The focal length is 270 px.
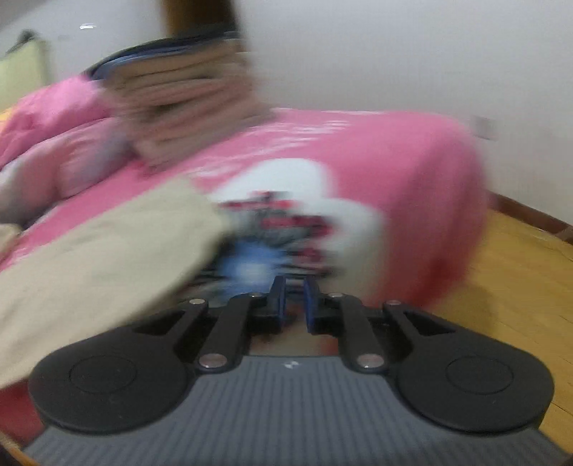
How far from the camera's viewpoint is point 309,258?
0.174 metres

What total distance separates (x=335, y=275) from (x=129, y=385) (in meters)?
0.150

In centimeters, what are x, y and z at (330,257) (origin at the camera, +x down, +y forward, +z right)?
(1.7, 17.7, 2.5)

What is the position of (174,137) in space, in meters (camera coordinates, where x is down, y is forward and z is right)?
(-0.124, 0.315, -0.156)

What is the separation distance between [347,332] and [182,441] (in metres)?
0.052

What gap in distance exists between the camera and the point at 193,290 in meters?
0.165

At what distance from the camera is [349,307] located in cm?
8.9

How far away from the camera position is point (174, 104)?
0.302 meters

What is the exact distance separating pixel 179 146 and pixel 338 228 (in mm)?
251

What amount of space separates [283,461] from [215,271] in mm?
152

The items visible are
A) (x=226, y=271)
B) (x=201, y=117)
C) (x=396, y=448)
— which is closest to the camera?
(x=396, y=448)

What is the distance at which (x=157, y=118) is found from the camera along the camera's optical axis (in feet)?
0.971

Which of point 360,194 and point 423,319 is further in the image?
point 360,194

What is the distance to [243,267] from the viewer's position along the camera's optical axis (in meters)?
0.174

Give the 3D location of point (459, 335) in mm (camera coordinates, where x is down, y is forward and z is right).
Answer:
(29, 61, 47)

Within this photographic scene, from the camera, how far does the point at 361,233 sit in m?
0.191

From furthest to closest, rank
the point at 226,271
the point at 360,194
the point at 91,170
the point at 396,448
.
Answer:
the point at 91,170 → the point at 360,194 → the point at 226,271 → the point at 396,448

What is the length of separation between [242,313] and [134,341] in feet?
0.119

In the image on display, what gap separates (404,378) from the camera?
5.0cm

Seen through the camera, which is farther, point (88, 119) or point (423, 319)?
point (88, 119)

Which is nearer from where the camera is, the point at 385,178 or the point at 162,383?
the point at 162,383

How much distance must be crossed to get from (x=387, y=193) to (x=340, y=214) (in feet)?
0.175

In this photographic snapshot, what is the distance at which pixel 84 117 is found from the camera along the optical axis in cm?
43.0
